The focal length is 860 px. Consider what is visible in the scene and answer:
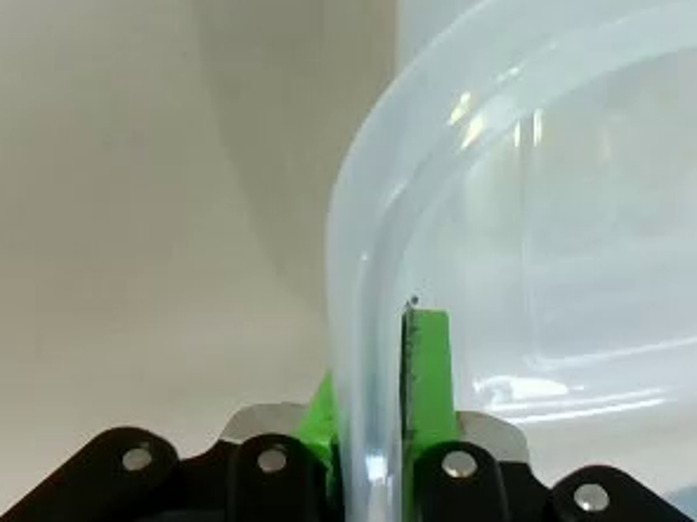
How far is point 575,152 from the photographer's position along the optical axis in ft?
0.687

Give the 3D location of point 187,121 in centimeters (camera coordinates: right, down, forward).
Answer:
(-3.8, -3.3, 20.0)

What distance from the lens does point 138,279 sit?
0.748 feet

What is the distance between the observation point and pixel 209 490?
0.361ft

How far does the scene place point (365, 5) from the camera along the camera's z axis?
7.34 inches

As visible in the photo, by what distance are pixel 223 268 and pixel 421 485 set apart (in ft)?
0.420

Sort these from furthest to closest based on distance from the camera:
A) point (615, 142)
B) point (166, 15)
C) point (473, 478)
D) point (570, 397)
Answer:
point (570, 397)
point (615, 142)
point (166, 15)
point (473, 478)

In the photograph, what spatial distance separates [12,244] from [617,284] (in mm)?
167

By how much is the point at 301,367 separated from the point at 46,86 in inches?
4.37

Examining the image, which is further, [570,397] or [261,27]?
[570,397]

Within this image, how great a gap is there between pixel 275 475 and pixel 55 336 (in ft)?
0.488

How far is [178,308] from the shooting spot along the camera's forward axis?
0.769 feet

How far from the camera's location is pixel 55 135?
0.654 ft

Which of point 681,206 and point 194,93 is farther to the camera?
point 681,206

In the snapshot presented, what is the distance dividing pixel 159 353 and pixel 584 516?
16.5 centimetres

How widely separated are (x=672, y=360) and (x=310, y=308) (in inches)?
4.50

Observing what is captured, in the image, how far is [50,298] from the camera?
0.753 feet

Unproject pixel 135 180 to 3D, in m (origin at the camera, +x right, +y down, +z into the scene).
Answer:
(-0.053, -0.019, 0.209)

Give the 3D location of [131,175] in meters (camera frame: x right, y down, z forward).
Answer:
(-0.054, -0.021, 0.208)

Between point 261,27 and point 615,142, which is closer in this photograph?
point 261,27

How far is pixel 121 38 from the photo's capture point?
0.186m

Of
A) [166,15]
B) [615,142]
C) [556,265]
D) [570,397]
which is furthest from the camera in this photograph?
[570,397]

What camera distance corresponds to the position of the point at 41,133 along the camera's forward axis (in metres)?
0.198
